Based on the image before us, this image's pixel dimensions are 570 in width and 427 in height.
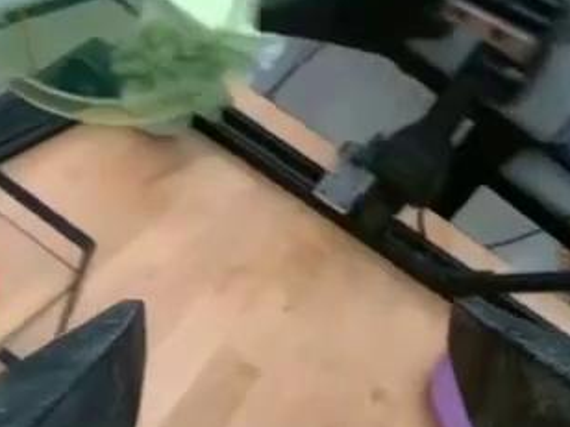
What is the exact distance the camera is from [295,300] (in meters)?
0.68

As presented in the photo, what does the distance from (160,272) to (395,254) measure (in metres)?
0.34

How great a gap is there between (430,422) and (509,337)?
1.964 feet

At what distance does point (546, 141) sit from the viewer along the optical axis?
3.358ft

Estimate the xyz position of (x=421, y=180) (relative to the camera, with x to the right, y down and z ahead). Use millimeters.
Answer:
(166, -41, 750)

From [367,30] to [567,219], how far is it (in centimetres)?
86.2

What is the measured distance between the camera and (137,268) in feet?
1.98

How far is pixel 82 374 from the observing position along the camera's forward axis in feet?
0.24

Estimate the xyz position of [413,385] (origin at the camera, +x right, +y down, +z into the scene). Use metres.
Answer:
(0.141, 0.191, 0.668)

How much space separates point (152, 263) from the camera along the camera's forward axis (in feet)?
2.04

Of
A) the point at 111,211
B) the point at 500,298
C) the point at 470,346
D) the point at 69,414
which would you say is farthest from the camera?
the point at 500,298

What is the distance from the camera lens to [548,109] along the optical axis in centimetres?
110.4

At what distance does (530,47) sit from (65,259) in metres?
0.30

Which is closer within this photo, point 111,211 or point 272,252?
point 111,211

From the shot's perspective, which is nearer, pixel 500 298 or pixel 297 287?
pixel 297 287

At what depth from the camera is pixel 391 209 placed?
0.79 m

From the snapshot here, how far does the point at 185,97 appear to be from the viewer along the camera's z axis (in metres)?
0.71

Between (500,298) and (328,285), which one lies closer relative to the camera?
(328,285)

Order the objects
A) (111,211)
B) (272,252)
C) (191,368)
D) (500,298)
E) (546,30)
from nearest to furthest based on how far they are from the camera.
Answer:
(546,30) < (191,368) < (111,211) < (272,252) < (500,298)

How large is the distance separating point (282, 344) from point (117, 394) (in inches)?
21.58

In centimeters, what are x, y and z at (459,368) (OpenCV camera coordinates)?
(3.0, 2.7, 10.5)

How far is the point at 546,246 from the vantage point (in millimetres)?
1040

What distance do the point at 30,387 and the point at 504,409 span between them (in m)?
0.07
